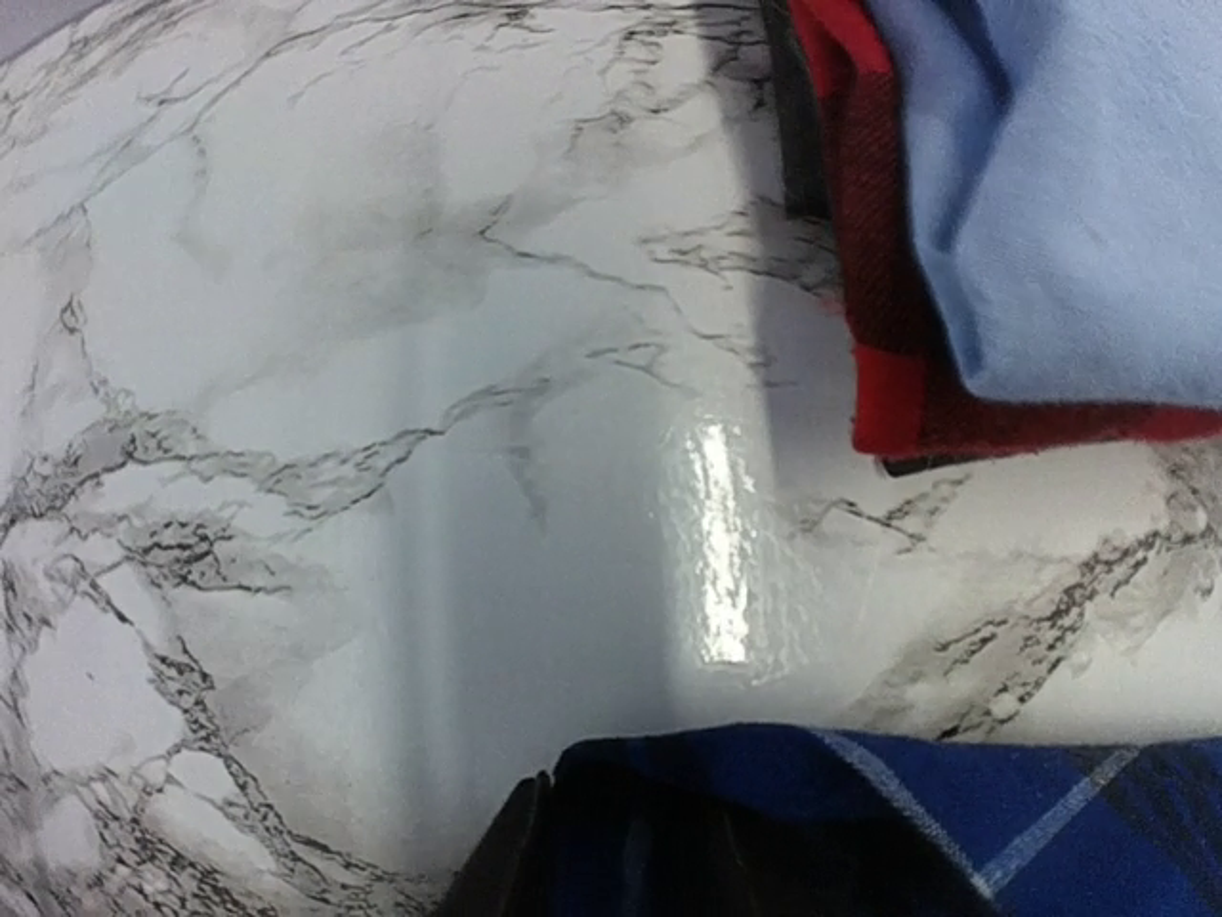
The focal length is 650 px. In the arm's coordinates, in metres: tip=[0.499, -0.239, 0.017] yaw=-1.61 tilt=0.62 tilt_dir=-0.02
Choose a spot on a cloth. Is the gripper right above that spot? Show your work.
Cloth: pixel (1062, 119)
Going straight down, the gripper lands at: (628, 806)
Error right in the image ≈ 0.043 m
Error up in the image ≈ 0.074 m
Image right, in the arm's axes = (cos(yaw), sin(yaw)) = (cos(-1.61), sin(-1.61)) = (-0.039, -0.999)
Image up, in the arm's axes = (-sin(yaw), cos(yaw)) = (0.999, -0.039)
Move = error right · image right + error up · image up = 0.043 · (-0.039, -0.999) + 0.074 · (0.999, -0.039) = (0.072, -0.046) m
New position = tip + move = (0.499, -0.239) + (0.072, -0.046) = (0.571, -0.285) m
Length of the move = √(0.072² + (-0.046)²) = 0.085 m
Lined up (within 0.02 m)? 0.085 ≥ 0.02, so no
